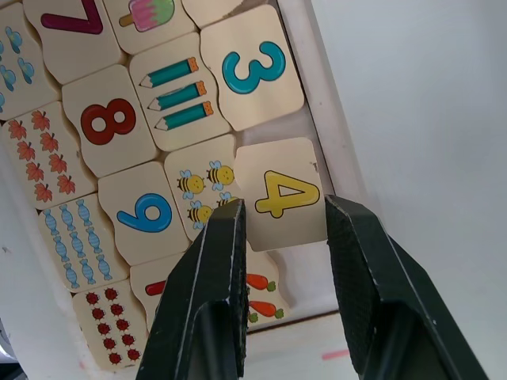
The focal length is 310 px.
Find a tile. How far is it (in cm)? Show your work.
Location: (175, 85)
Edges: (161, 45), (196, 142)
Span in the image = √((196 − 161)² + (142 − 45)²) = 103 px
True span ≈ 3.5 cm
Depth = focal length × true span ÷ span in the image = 310 × 3.5 ÷ 103 = 10.5 cm
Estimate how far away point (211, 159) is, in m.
0.110
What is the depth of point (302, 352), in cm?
12.3
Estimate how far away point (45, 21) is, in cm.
10.7
